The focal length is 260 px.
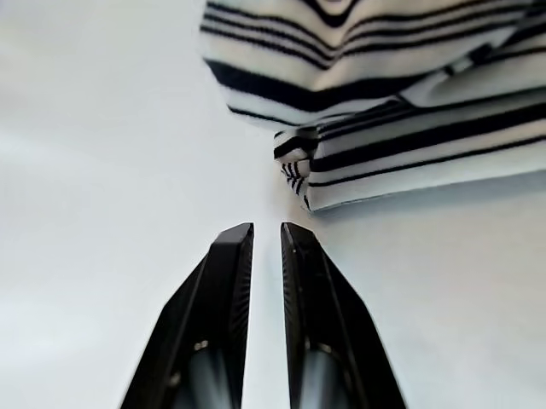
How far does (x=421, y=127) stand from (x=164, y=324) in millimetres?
95

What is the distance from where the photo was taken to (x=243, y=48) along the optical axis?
0.07m

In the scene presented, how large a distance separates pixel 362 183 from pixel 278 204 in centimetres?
3.6

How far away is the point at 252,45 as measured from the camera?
66mm

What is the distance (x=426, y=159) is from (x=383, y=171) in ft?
0.04

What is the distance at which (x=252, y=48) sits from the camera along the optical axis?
0.07 meters

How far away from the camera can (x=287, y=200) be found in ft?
0.37

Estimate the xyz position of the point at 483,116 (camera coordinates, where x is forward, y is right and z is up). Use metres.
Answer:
(0.077, 0.063, 0.031)

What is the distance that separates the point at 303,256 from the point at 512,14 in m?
0.08

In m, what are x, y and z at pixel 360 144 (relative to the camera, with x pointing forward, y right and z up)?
(0.096, 0.032, 0.028)

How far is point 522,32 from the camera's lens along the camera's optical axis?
67mm

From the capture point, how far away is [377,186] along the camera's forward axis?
0.10 m

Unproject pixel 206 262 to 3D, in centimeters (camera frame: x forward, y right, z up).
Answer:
(6.8, -1.8, -1.1)

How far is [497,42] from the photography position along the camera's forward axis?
6.7cm

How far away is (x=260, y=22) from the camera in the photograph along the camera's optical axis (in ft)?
0.21

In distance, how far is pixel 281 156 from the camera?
0.11 meters

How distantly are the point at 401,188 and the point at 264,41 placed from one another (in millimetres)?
64
